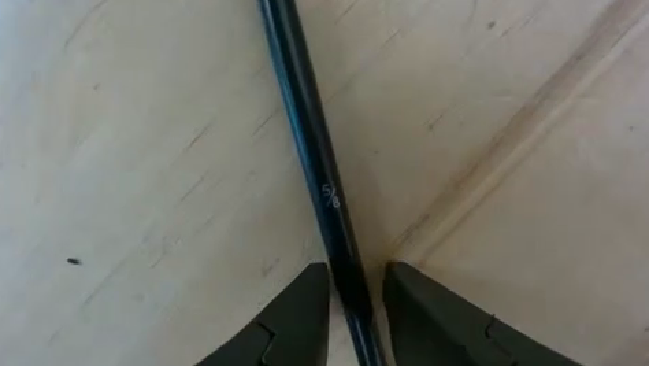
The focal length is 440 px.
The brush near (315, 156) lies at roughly 97 mm from the camera.
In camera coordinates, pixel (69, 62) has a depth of 104 mm.
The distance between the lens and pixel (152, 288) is 109 mm.
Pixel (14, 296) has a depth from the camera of 113 mm.
